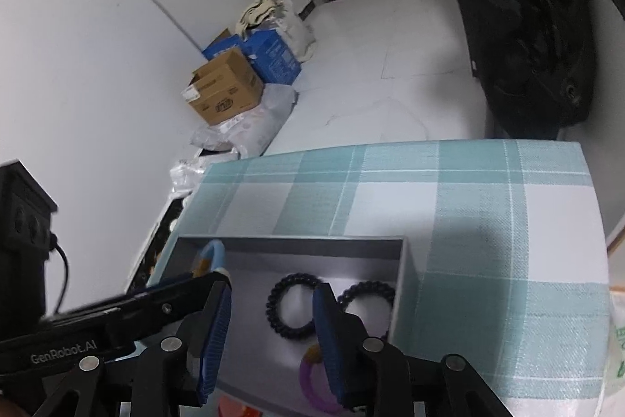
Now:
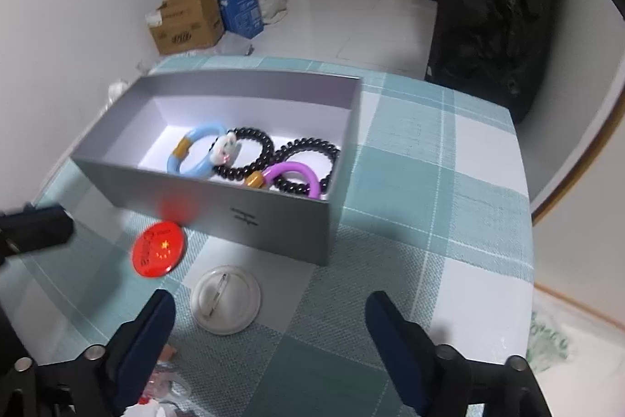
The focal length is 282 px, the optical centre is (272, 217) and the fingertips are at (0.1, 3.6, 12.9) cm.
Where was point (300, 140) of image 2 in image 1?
[355, 286]
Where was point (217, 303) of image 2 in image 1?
out of view
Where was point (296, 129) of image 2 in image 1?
[350, 272]
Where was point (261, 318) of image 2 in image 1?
out of view
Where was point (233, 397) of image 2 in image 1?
out of view
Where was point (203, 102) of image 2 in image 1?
[256, 256]
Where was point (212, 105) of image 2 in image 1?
[265, 258]
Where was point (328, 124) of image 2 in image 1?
[382, 269]
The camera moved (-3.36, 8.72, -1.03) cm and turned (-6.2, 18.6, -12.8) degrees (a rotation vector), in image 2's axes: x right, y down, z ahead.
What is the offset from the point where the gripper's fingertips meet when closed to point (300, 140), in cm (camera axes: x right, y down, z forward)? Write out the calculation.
Same point in image 1: (355, 286)
Lens distortion: small
Without the rotation = (355, 286) rotated by (6.2, -18.6, 12.8) degrees = (248, 258)
Shift in y = 258 − 140 = 118 px
Pixels from centre = 258 − 217 = 41 px
Depth = (focal length × move down − pixels from centre × move ahead) ÷ shift = (282 × 8.72 − 41 × (-1.03)) ÷ 118 = (2459.04 − (-42.23)) ÷ 118 = 2501.27 ÷ 118 = 21.2 cm
Right of the camera = (x − centre x) × depth ÷ focal length = (300 − 272) × 21.2 ÷ 282 = 2.1 cm
Down from the camera = (y − centre y) × depth ÷ focal length = (140 − 217) × 21.2 ÷ 282 = -5.8 cm
Offset = (right, down, depth) − fingertips = (2.1, -5.8, 21.2) − (0.1, 3.6, 12.9) = (2.0, -9.4, 8.3) cm
Between the fingers? no
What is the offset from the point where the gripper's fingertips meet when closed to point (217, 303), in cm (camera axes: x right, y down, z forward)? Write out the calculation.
Same point in image 1: out of view, so can't triangulate
Depth by eye ≈ 15.4 cm
Right of the camera ≈ -3.1 cm
Down from the camera ≈ 4.9 cm
Offset = (right, down, depth) − fingertips = (-3.1, 4.9, 15.4) − (0.1, 3.6, 12.9) = (-3.2, 1.3, 2.5) cm
Between the fingers? no
